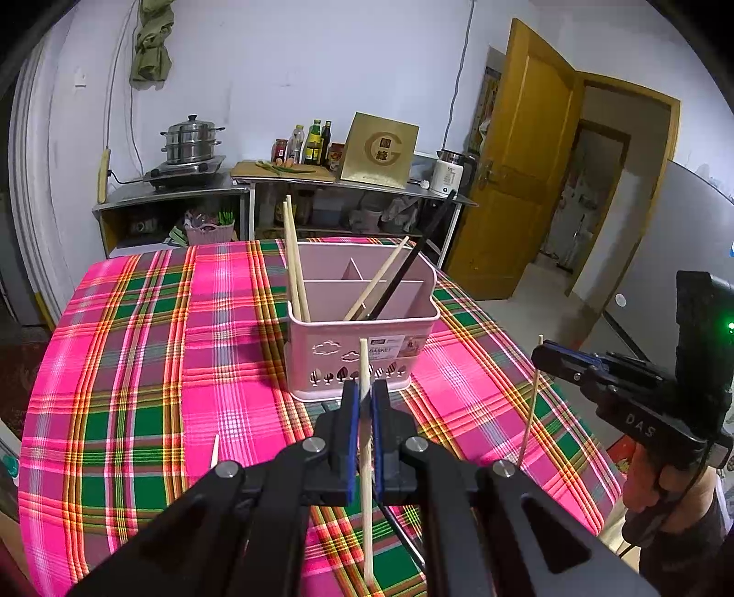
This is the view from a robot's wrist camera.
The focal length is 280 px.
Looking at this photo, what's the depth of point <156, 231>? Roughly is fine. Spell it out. thirty-nine inches
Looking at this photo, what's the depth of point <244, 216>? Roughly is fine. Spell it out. forty-one inches
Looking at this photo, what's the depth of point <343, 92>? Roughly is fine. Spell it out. forty-six inches
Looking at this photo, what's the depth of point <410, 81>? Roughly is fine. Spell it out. forty-seven inches
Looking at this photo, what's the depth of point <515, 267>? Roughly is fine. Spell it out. seventy-five inches
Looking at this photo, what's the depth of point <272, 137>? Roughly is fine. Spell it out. forty-eight inches
